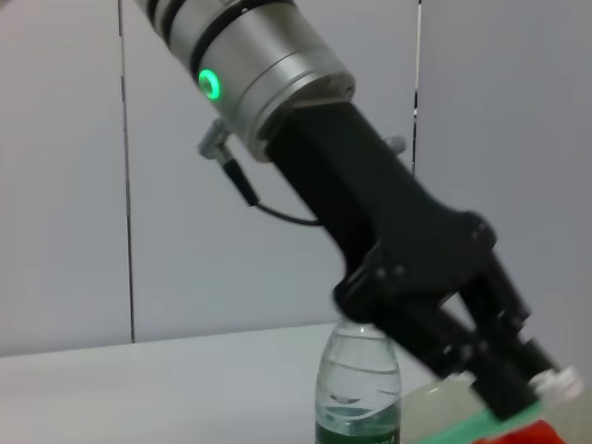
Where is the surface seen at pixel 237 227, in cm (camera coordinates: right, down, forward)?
(-7.9, 0.7, 94.5)

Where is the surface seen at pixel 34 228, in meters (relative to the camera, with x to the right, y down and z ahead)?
(-0.317, 0.008, 0.860)

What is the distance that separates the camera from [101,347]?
2.973ft

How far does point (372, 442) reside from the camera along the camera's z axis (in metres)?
0.463

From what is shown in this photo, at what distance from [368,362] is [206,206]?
500 millimetres

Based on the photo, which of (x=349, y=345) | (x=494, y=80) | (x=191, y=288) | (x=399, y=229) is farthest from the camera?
(x=191, y=288)

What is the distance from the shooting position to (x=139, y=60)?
0.868 m

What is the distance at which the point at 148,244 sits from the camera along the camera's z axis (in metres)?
0.909

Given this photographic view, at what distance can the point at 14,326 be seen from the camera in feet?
2.854

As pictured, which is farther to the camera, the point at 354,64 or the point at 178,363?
the point at 354,64

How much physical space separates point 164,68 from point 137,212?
183 mm

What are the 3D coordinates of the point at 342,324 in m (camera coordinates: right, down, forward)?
(0.032, 0.071, 0.480)

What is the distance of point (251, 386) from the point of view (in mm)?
770

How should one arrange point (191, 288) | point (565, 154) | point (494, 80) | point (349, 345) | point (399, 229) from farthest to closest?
1. point (191, 288)
2. point (494, 80)
3. point (565, 154)
4. point (349, 345)
5. point (399, 229)

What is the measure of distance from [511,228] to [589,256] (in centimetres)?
12.3

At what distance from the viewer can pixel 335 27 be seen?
941mm

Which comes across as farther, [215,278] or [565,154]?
[215,278]

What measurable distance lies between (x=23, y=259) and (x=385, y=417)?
561 mm

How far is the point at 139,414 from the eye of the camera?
69.6 cm

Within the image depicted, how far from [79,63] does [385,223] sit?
2.124 feet

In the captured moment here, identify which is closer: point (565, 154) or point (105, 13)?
point (565, 154)

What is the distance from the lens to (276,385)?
77.4 centimetres

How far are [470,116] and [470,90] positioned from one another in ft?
0.103
